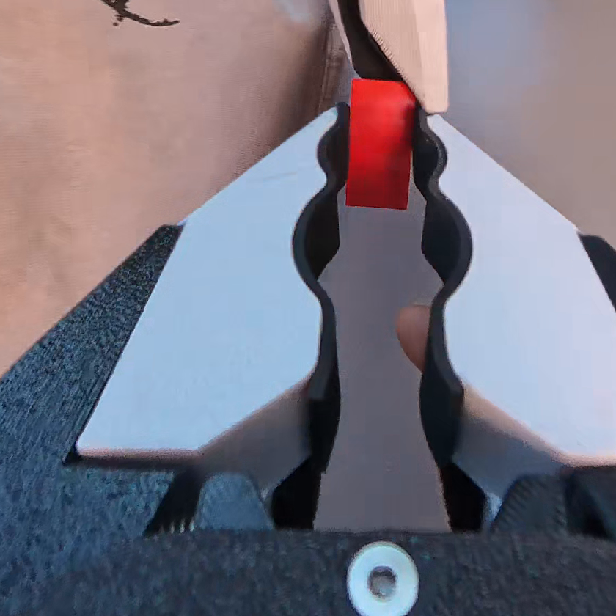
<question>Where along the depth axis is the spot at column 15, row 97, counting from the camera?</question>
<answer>248 mm</answer>
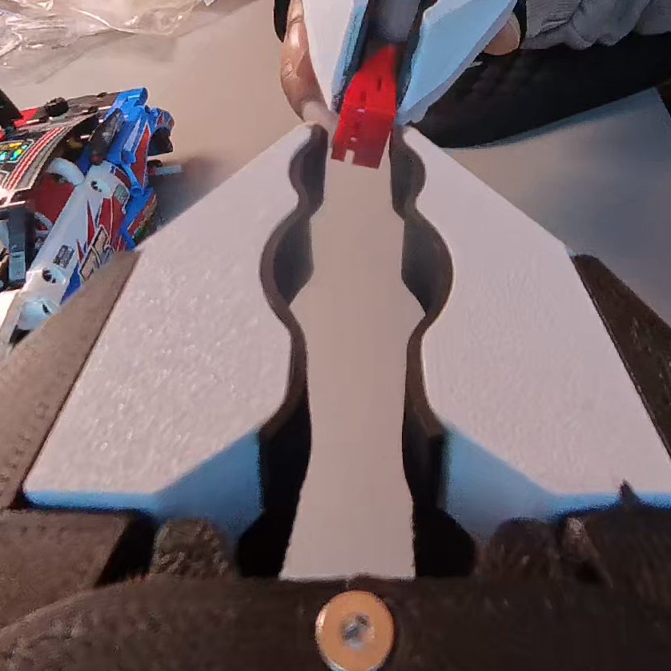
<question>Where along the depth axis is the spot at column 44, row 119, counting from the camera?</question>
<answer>381 mm</answer>
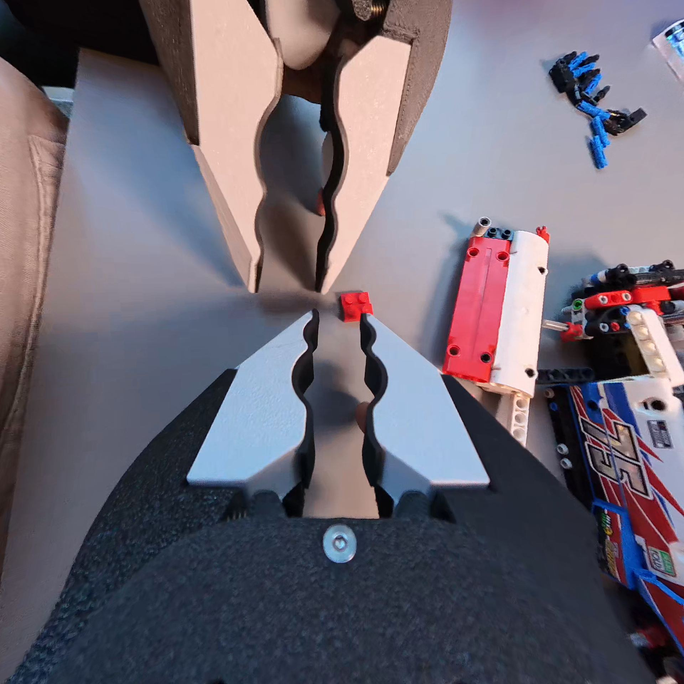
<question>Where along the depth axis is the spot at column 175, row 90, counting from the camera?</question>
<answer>90 mm</answer>
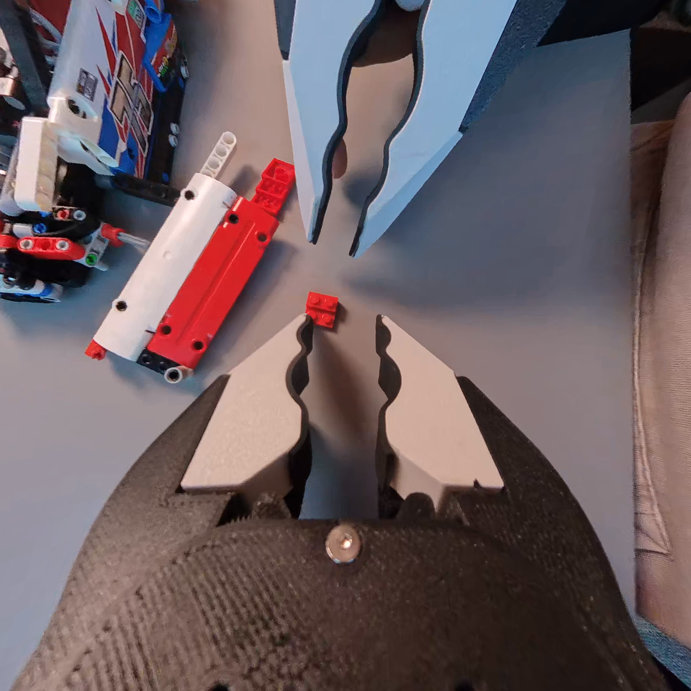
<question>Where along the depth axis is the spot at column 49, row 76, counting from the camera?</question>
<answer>122 mm</answer>
